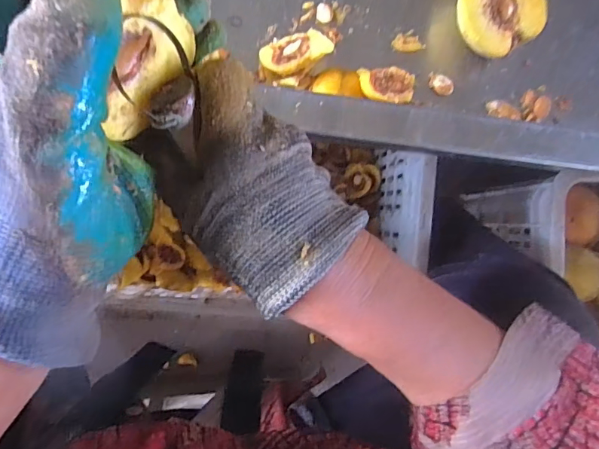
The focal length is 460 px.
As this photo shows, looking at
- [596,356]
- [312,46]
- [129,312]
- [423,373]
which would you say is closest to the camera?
[423,373]

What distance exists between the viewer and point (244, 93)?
0.624ft

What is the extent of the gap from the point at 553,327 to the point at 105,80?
0.815 feet

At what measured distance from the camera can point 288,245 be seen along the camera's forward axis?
192 millimetres

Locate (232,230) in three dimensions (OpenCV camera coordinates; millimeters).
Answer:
(-27, 2, 193)

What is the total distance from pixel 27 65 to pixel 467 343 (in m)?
0.206

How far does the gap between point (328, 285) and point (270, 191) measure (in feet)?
0.160

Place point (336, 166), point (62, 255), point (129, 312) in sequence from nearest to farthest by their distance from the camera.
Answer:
1. point (62, 255)
2. point (129, 312)
3. point (336, 166)

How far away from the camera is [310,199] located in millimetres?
201

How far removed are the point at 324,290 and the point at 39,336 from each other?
0.360 ft

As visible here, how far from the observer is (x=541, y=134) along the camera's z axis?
0.939 feet

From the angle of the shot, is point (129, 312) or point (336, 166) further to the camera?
point (336, 166)

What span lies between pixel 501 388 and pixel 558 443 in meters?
0.036

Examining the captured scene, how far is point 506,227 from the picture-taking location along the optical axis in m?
0.592

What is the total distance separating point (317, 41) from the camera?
1.021 ft

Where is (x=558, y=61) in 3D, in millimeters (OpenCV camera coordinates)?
(205, -129, 343)

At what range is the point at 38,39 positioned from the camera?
0.434 ft

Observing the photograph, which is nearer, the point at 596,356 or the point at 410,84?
the point at 596,356

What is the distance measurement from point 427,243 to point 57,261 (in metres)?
0.374

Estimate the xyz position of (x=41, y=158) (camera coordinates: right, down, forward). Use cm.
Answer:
(-7.6, -2.0, 14.2)

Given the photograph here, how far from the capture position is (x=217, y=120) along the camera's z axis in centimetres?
18.5

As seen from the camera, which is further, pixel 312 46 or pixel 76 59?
pixel 312 46

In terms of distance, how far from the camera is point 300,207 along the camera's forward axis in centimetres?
19.6
